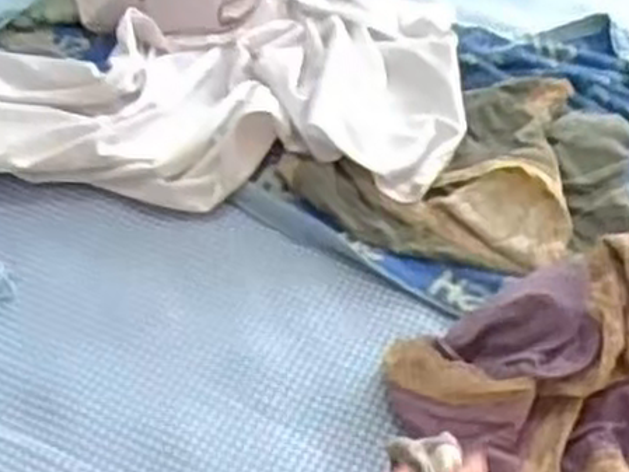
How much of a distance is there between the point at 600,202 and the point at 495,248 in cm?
8.1

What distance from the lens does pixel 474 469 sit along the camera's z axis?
429 mm

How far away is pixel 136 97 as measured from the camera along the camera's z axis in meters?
0.690

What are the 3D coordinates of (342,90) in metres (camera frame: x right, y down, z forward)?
(0.017, -0.092, 0.686)

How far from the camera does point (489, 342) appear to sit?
0.566 m

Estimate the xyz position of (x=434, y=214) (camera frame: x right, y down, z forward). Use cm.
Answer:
(7.3, -1.2, 64.9)

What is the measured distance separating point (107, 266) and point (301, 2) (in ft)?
0.881

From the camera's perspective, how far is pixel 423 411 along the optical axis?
20.79 inches

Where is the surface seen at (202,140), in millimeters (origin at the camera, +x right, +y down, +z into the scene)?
(-69, -58, 657)

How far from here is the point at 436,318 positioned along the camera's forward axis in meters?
0.601

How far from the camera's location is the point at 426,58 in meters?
0.741

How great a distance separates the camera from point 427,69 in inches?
28.76

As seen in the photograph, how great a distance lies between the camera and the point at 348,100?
2.235 feet

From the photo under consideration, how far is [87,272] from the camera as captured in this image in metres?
0.600

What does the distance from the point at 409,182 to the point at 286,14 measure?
181mm
